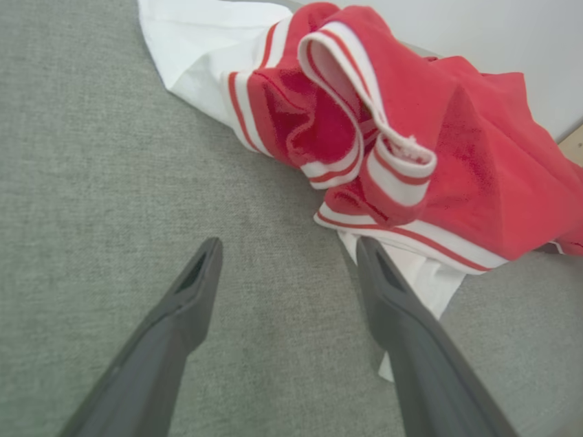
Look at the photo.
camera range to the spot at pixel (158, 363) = 0.067 meters
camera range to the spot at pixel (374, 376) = 0.154 meters
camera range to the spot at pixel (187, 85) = 0.182 meters
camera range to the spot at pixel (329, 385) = 0.142 meters
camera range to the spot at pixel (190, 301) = 0.082 meters
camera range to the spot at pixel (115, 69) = 0.179 meters
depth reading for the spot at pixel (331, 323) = 0.158 meters
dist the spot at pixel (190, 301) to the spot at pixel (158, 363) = 0.018 meters
